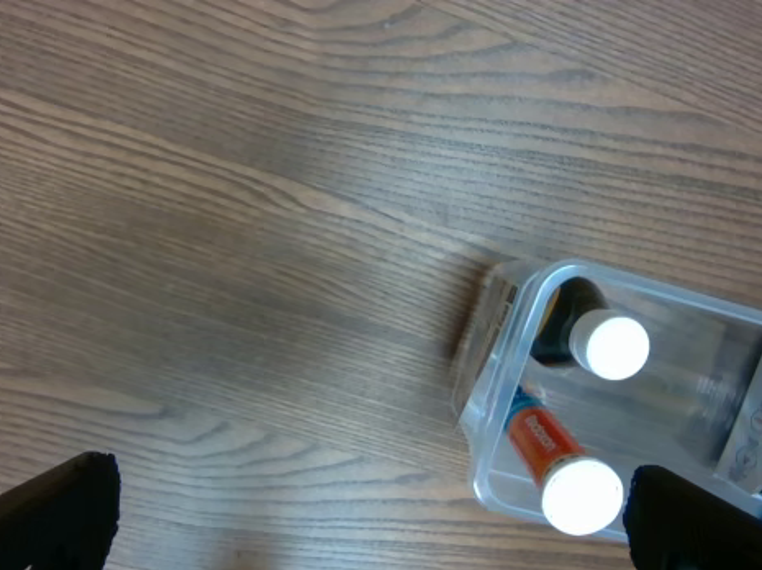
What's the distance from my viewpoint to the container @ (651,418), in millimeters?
376 mm

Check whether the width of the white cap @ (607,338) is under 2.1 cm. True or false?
false

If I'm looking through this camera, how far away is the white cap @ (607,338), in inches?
9.4 in

